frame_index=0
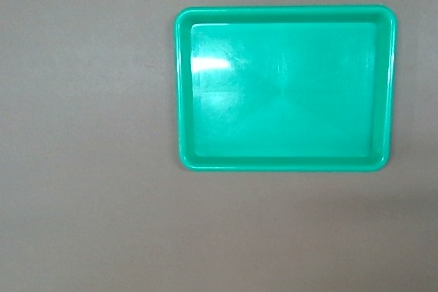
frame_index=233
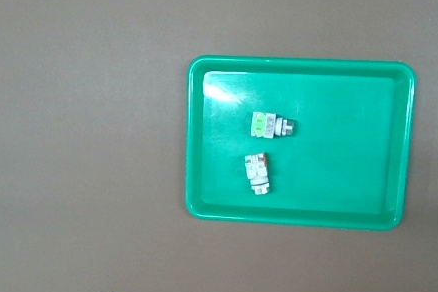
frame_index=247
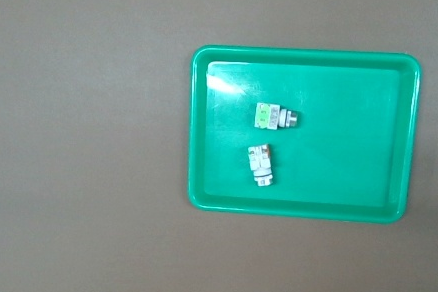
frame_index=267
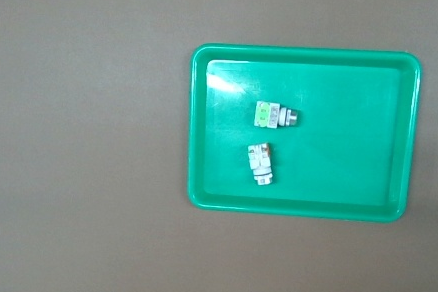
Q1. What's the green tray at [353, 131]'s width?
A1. approximately 0.340 metres

